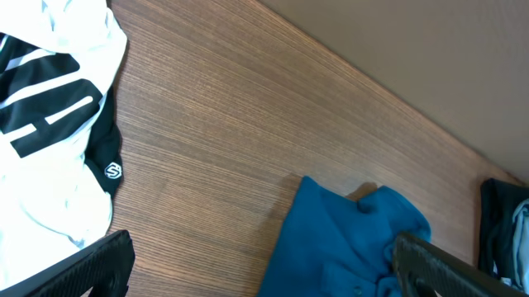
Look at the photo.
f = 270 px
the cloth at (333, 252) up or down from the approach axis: down
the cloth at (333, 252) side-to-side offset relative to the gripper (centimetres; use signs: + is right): +9.1
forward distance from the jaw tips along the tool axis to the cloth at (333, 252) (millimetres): 188
